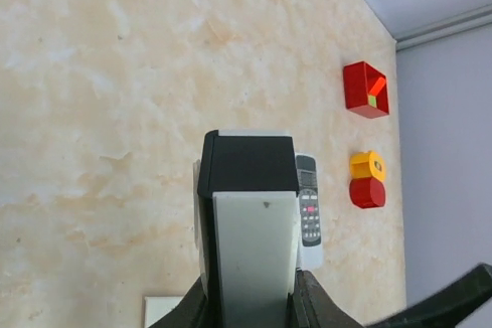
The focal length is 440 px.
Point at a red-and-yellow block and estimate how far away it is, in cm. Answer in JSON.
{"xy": [365, 163], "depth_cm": 62.7}
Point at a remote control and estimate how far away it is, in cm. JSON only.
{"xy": [309, 204], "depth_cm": 49.4}
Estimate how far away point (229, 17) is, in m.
0.427
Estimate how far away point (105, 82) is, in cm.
30.3
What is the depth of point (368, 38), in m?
0.748
